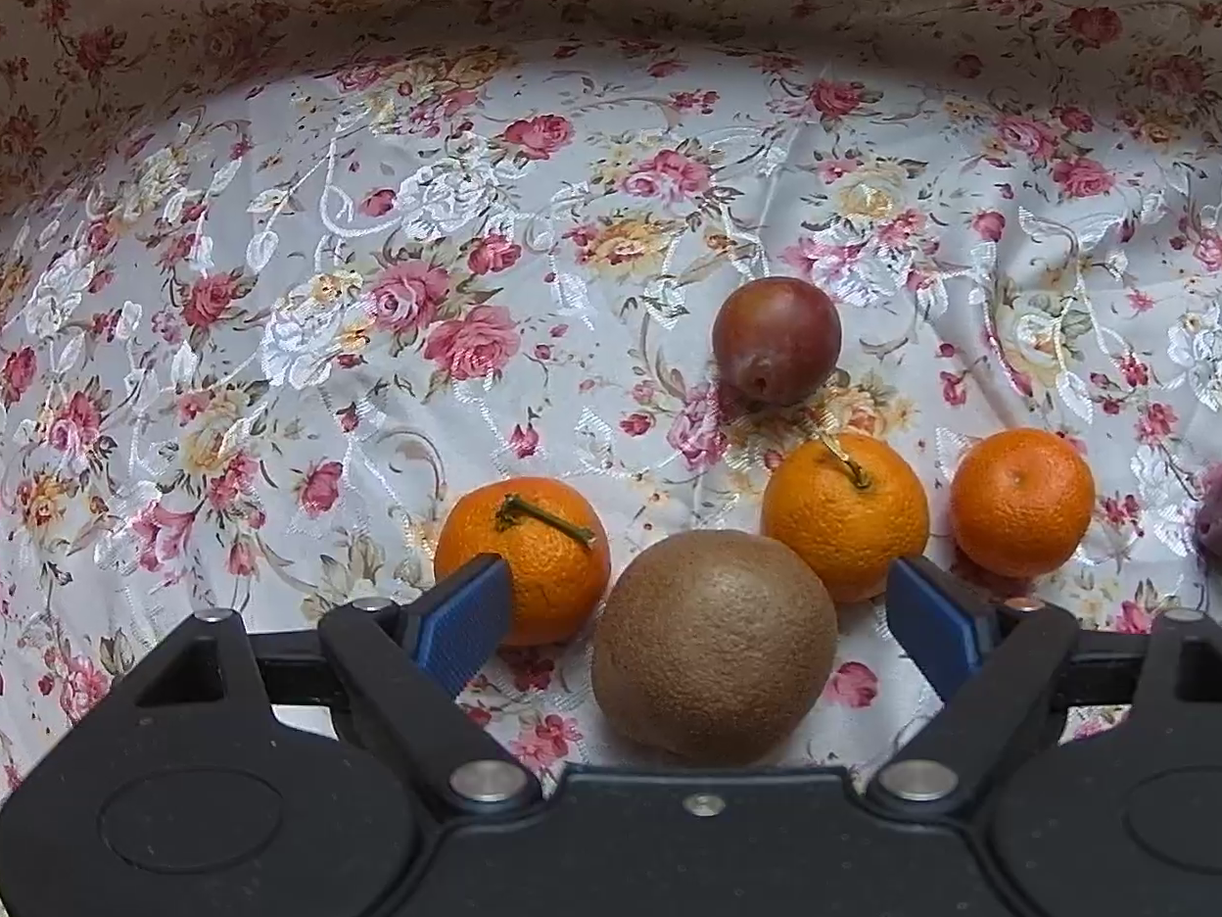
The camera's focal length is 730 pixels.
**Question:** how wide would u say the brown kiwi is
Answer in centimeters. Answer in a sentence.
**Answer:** From the image, the width of the brown kiwi is estimated at 5.0 centimetres.

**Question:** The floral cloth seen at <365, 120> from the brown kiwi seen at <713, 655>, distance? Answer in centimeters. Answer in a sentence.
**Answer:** The actual distance between the floral cloth seen at <365, 120> and the brown kiwi seen at <713, 655> is close to 23.5 centimetres.

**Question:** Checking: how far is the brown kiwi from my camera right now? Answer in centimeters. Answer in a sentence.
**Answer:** The camera sees the brown kiwi at a depth of 13.9 centimetres.

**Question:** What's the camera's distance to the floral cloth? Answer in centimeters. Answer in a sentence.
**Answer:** In camera coordinates, the floral cloth has a depth of 24.9 centimetres.

